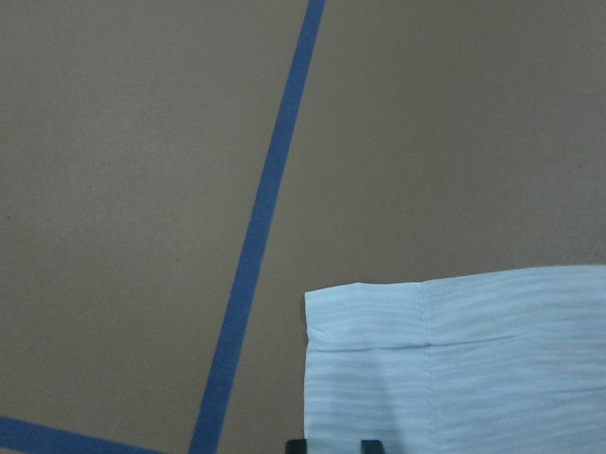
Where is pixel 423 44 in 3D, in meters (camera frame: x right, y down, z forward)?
(0.067, -0.103, 0.246)

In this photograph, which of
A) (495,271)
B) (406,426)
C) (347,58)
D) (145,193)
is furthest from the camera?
(347,58)

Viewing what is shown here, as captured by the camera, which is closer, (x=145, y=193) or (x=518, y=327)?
(x=518, y=327)

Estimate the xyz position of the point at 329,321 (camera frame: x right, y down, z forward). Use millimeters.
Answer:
(10, 37, 177)

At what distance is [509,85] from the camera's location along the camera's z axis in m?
0.231

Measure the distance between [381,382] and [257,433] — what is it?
50mm

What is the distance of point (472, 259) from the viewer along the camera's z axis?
189 millimetres

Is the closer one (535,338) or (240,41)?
(535,338)

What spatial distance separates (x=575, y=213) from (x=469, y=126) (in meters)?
0.063

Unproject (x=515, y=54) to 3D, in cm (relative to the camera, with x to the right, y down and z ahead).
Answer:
(11.6, -9.6, 24.0)

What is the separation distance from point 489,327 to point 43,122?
0.772ft

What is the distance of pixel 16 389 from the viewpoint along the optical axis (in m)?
0.170

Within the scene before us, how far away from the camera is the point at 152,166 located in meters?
0.214

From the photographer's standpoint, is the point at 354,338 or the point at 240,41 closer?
the point at 354,338

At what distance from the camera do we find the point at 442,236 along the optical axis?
194 mm

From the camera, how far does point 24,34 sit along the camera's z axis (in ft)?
0.848

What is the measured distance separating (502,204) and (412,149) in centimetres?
4.9

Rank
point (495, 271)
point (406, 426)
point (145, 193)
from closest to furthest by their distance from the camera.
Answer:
point (406, 426), point (495, 271), point (145, 193)

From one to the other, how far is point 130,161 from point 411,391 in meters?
0.165

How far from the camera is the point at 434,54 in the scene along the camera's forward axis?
0.794 ft

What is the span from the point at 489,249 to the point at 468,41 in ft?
0.417

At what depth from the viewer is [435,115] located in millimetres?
223

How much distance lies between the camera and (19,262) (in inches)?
7.63
